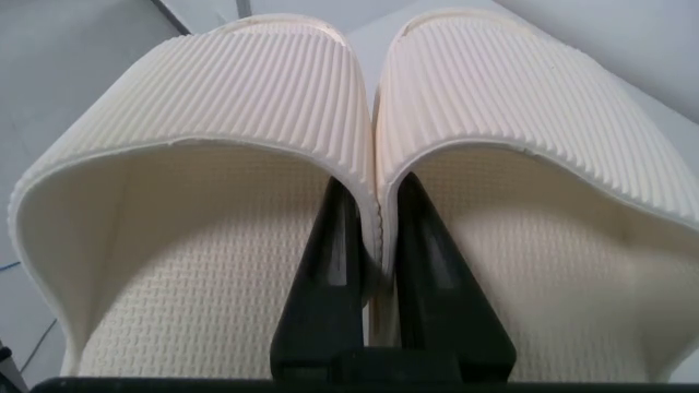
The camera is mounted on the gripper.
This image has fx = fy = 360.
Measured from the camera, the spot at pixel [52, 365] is 98.5 cm away.
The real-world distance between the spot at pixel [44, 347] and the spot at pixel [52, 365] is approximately 7.4 cm.
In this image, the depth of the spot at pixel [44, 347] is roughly 102.2 cm.
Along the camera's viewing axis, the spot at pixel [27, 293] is 107.7 cm out.
